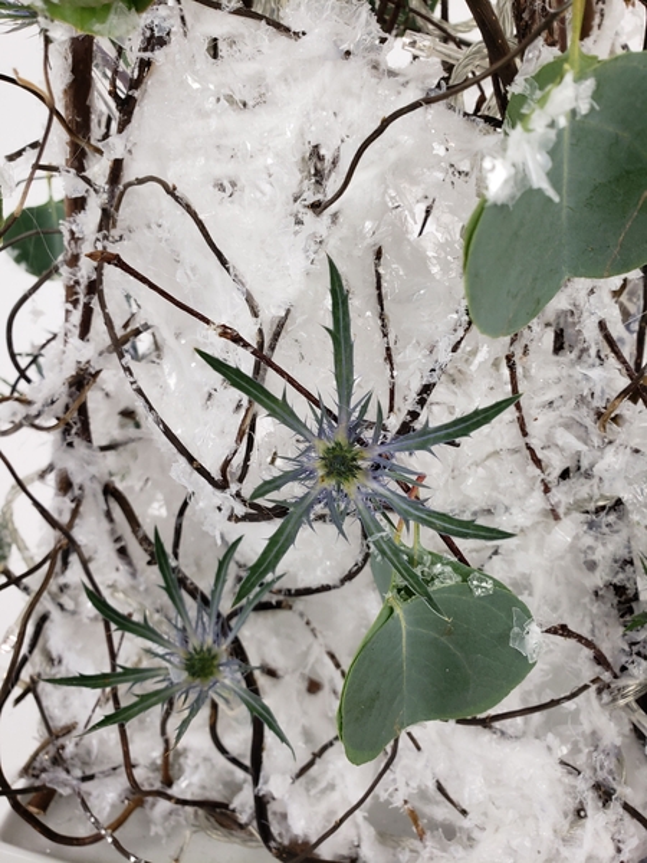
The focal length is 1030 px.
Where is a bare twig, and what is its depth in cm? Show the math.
Pixel: (525, 427)
Opposite edges: (511, 338), (554, 519)
Size in pixels = √((554 − 511)² + (519 − 338)²) = 186 px
Real size ≈ 4.5 cm
Depth = focal length × real size / size in pixels = 1030 × 4.5 / 186 = 24.9 cm
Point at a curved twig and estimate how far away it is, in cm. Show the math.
Pixel: (202, 230)
Opposite edges: (141, 177), (259, 315)
Size in pixels = √((259 − 141)² + (315 − 177)²) = 182 px
Real size ≈ 4.4 cm
Depth = focal length × real size / size in pixels = 1030 × 4.4 / 182 = 24.9 cm
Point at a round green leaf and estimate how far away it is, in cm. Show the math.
Pixel: (432, 663)
Opposite edges: (338, 727), (522, 603)
Size in pixels = √((522 − 338)² + (727 − 603)²) = 222 px
Real size ≈ 5.0 cm
Depth = focal length × real size / size in pixels = 1030 × 5.0 / 222 = 23.2 cm
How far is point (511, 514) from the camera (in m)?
0.271
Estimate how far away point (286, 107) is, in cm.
24.6
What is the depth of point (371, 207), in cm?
24.9
